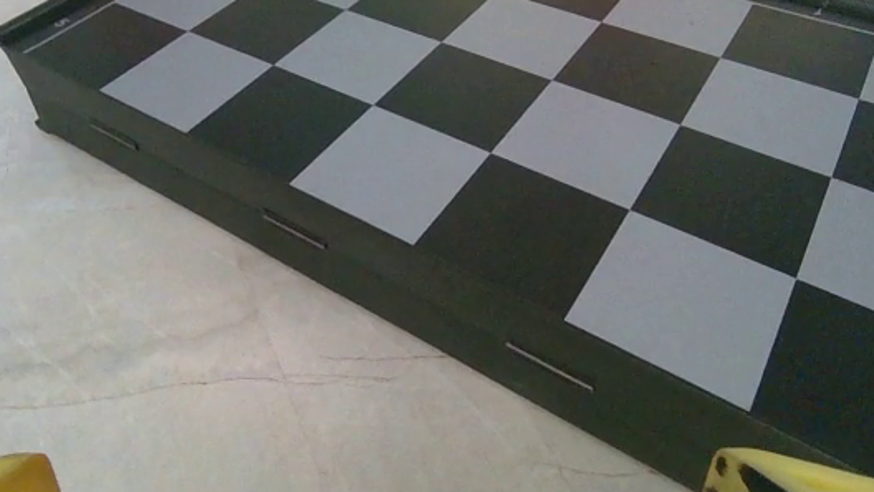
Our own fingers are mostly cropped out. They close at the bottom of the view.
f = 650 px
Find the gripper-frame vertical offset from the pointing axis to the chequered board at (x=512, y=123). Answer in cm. Up by 1.9 centimeters
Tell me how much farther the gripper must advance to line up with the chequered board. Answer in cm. 11.7 centimeters
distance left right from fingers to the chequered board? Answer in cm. Right by 3.9 centimeters
